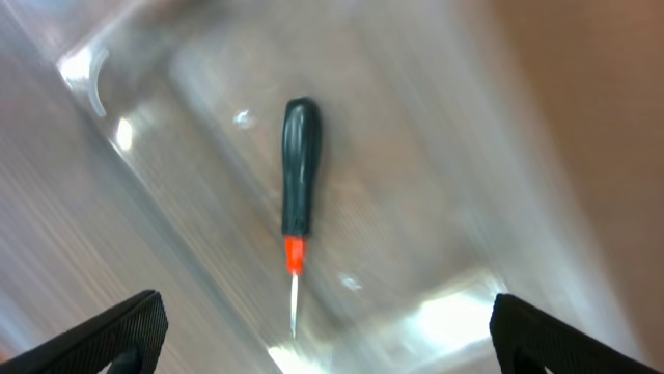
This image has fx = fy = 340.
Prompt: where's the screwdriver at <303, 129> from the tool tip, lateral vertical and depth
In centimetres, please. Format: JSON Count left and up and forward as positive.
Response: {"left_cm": 1.5, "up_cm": 2.2, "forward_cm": 11.1}

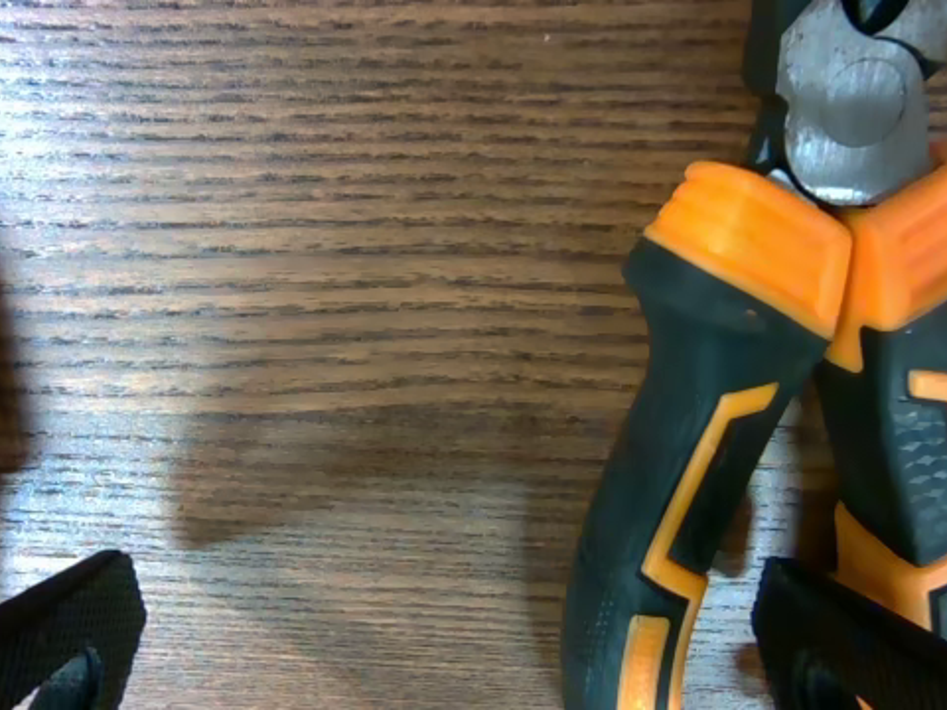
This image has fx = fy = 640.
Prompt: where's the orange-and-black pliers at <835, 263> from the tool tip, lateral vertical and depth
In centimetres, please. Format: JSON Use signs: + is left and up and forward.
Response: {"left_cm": -4.0, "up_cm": 5.2, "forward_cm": -0.7}

